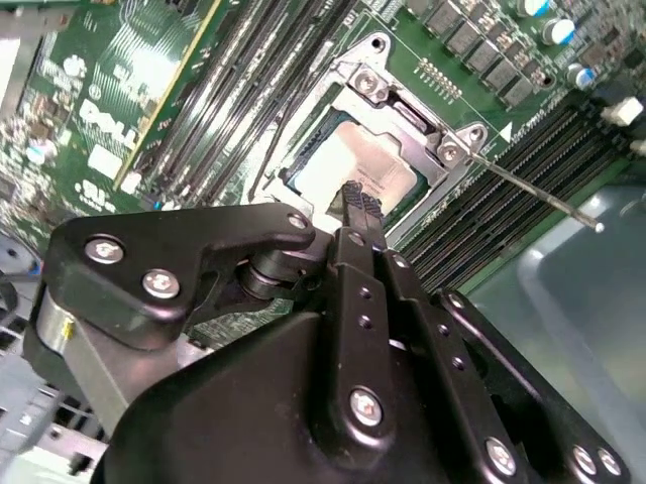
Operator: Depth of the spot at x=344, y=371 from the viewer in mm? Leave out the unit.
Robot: 67
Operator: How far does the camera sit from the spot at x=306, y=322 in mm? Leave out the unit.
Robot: 85
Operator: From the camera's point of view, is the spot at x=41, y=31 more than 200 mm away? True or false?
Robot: False.
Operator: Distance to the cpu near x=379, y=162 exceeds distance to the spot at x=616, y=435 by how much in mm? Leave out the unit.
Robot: 47
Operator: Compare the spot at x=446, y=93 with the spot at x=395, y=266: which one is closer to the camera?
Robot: spot at x=395, y=266
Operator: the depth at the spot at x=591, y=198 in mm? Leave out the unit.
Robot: 183
